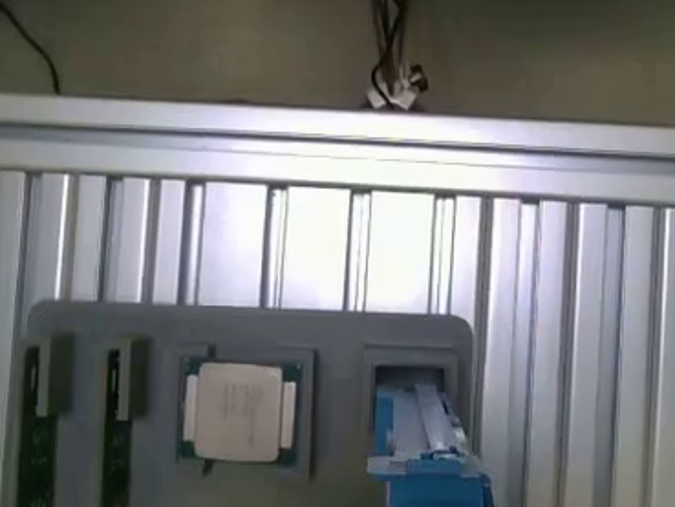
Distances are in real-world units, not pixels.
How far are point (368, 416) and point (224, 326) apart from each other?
0.077m

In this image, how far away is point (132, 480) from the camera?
33.3 centimetres

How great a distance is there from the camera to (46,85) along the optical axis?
122.1 centimetres

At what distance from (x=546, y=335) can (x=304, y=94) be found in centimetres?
92.4

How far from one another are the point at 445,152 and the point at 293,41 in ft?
3.009

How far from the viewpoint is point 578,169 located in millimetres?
332

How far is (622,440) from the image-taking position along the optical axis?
32.0 centimetres

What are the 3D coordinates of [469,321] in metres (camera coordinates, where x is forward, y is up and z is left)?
(0.329, -0.031, -0.061)

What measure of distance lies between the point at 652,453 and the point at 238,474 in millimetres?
188

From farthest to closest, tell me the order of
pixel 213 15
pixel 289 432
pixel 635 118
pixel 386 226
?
pixel 213 15 > pixel 635 118 > pixel 386 226 > pixel 289 432

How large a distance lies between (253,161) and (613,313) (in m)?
0.182

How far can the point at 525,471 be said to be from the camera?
0.323 meters

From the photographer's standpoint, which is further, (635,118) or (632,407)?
(635,118)

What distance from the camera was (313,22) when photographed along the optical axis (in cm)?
119.4

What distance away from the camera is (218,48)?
1.203m

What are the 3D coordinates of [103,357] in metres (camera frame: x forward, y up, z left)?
(0.312, -0.045, 0.100)

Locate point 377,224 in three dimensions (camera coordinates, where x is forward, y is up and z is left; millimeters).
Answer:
(336, 14, -19)

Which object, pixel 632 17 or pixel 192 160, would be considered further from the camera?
pixel 632 17

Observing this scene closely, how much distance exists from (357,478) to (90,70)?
1.067 meters

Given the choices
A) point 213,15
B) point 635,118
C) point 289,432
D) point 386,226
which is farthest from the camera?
point 213,15

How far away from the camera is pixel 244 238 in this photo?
34.1 centimetres

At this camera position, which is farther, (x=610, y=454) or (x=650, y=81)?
(x=650, y=81)

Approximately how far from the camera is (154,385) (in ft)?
1.096
